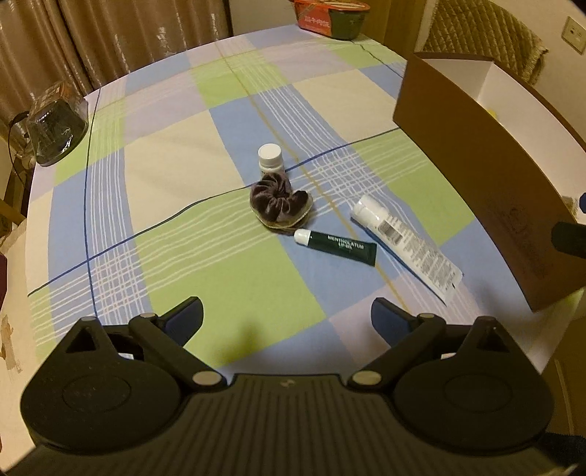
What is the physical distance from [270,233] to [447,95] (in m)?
0.26

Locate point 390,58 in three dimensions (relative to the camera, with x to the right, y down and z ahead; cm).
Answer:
(22.5, -38.4, 47.7)

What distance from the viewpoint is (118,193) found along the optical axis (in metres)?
0.31

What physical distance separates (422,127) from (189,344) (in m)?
0.38

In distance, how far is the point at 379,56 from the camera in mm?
475

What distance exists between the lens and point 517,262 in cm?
23.3

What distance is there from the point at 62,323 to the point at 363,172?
414mm

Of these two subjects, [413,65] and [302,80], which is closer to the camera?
[413,65]

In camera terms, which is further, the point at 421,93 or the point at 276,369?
the point at 421,93

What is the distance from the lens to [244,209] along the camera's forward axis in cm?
29.6

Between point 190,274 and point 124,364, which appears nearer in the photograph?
point 124,364

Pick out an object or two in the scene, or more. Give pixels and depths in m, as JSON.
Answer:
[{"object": "green Mentholatum tube", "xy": [336, 247], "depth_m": 0.261}, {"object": "dark scrunchie", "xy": [280, 203], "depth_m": 0.257}, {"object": "bench", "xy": [176, 153], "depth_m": 0.341}, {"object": "white-capped bottle", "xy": [270, 158], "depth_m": 0.274}, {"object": "white tube", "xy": [404, 244], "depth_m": 0.250}]

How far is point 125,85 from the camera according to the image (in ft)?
1.48

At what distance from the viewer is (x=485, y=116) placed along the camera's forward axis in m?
0.21

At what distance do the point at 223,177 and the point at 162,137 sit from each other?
0.456ft

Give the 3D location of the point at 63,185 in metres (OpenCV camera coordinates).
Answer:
(-0.362, -0.079, 0.325)

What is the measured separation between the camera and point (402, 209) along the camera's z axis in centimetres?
29.2

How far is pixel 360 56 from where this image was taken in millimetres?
471
